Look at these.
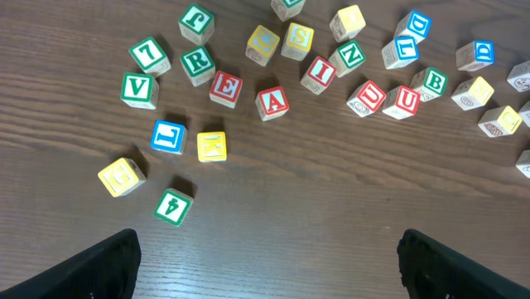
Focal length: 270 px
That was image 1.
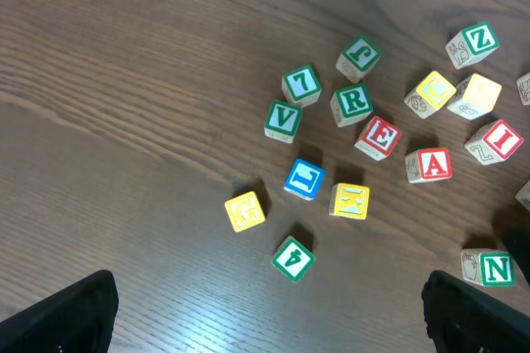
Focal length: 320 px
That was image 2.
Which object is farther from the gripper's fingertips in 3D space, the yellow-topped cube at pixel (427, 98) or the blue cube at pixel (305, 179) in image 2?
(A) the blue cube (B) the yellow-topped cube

(B) the yellow-topped cube

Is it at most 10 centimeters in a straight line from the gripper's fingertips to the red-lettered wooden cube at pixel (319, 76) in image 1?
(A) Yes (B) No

(B) No

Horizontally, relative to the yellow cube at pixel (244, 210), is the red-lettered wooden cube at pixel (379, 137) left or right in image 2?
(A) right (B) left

(A) right

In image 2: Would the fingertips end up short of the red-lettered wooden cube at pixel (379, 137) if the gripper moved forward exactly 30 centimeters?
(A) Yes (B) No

(B) No

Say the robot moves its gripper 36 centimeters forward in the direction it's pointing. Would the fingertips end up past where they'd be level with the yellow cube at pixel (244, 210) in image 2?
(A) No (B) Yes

(B) Yes

